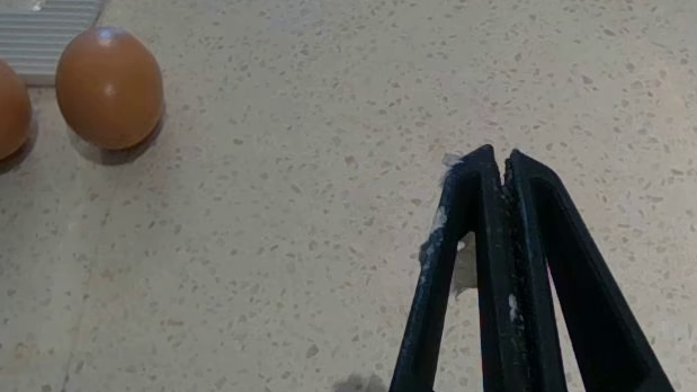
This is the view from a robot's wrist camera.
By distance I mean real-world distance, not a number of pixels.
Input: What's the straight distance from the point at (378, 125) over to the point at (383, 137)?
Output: 0.008 metres
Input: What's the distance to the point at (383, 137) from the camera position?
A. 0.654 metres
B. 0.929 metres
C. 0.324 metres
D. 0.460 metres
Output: C
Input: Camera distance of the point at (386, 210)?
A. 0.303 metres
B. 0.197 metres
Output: A
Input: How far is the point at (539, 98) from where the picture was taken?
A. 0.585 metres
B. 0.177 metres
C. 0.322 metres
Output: C
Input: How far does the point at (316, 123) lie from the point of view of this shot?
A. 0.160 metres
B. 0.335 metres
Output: B
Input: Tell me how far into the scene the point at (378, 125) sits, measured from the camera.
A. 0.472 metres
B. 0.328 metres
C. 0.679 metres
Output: B
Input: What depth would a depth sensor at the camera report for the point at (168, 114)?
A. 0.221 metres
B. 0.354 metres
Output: B
